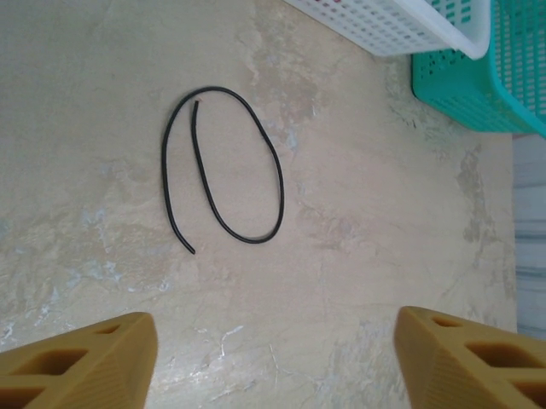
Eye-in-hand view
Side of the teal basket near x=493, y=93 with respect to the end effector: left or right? Right.
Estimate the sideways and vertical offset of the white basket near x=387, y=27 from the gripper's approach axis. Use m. 0.105 meters to the right, 0.083 meters up.
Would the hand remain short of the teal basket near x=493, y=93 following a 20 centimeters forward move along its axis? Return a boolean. True
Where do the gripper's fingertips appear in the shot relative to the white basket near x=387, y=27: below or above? Below.
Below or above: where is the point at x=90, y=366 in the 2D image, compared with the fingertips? Below.
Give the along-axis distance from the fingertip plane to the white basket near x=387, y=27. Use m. Roughly 0.273 meters.
